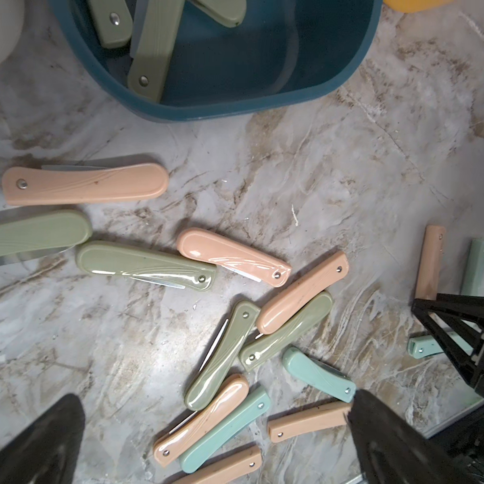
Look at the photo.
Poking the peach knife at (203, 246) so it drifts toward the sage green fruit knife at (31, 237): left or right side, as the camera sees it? right
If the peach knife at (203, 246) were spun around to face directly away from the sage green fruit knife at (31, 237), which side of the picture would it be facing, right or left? right
